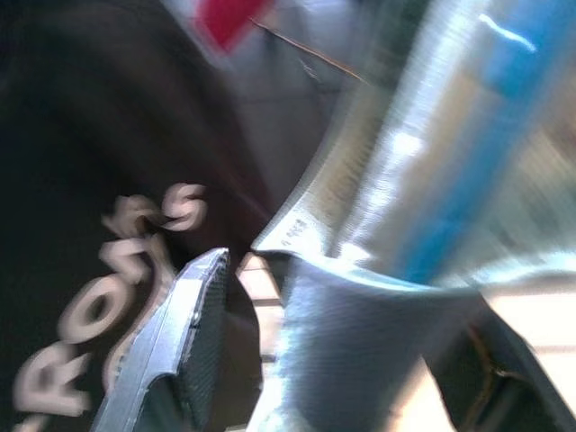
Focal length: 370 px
Is the surface at column 517, row 346 out past 5.1 cm from the camera? Yes.
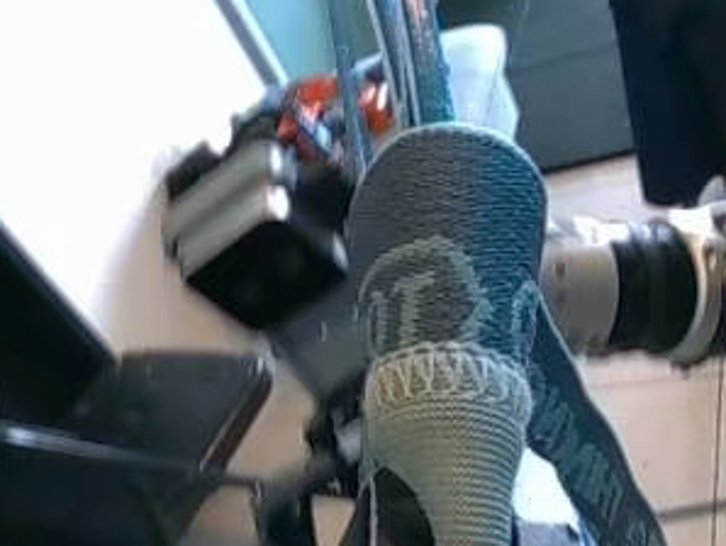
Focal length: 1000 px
Is the surface at column 286, row 244 out past 40 cm from the camera? No.
